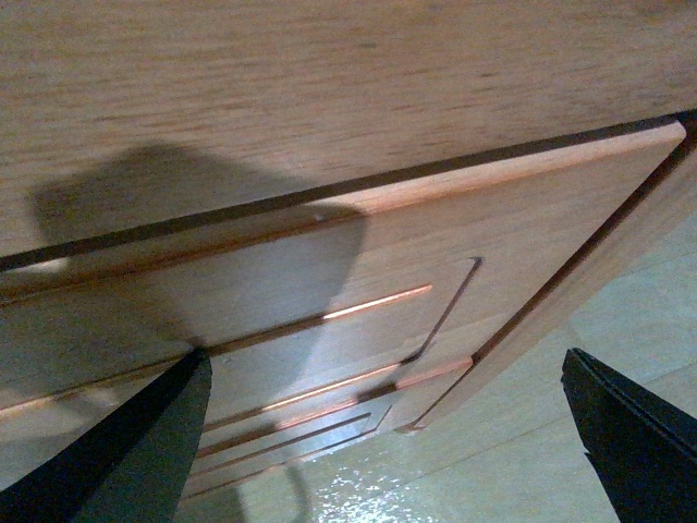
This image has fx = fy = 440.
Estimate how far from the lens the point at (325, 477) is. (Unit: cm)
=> Depth: 41.6 centimeters.
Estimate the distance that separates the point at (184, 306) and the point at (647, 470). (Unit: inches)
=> About 3.5 inches, straight-line.
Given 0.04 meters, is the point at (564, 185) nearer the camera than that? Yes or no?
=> no
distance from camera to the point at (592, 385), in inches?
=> Roughly 3.5 inches from the viewpoint.
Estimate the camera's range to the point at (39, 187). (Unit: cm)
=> The depth is 5.2 centimeters.
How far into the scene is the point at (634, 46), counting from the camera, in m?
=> Depth: 0.065 meters.
